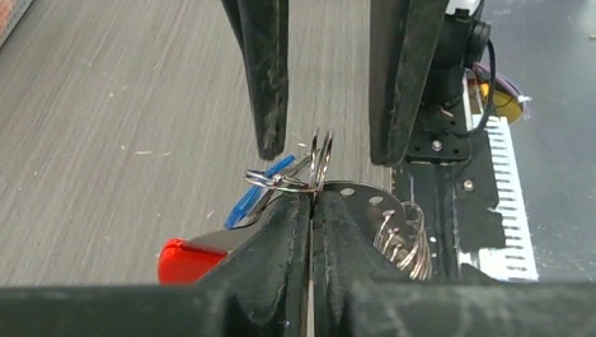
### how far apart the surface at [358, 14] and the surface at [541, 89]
0.26 m

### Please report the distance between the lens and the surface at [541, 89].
0.63 m

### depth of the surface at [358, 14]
0.73 m

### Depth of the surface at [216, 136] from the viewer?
0.61 m

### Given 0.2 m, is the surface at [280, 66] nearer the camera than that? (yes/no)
yes

